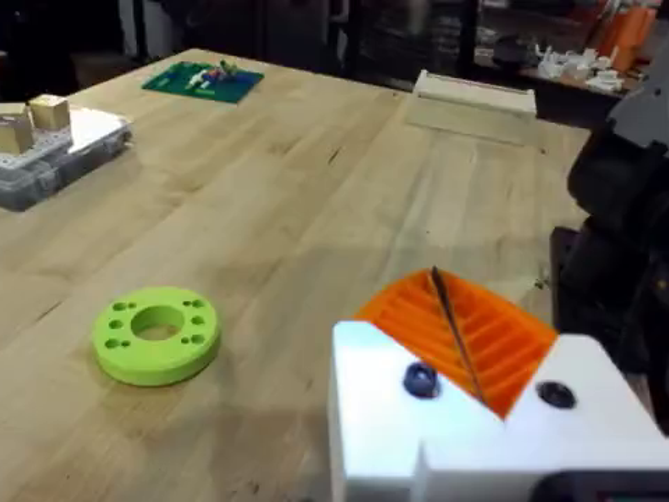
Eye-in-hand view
| point <204, 60> behind point <123, 172> (depth) | 37.6 cm |
| point <488, 25> behind point <520, 190> (depth) | 166.3 cm |
| point <291, 289> behind point <41, 407> (depth) | 13.0 cm |
| point <643, 251> observed depth | 40.5 cm |
| measured distance point <643, 251> to point <488, 25> | 222.6 cm |
| point <520, 190> to point <291, 289> straight line | 37.6 cm |
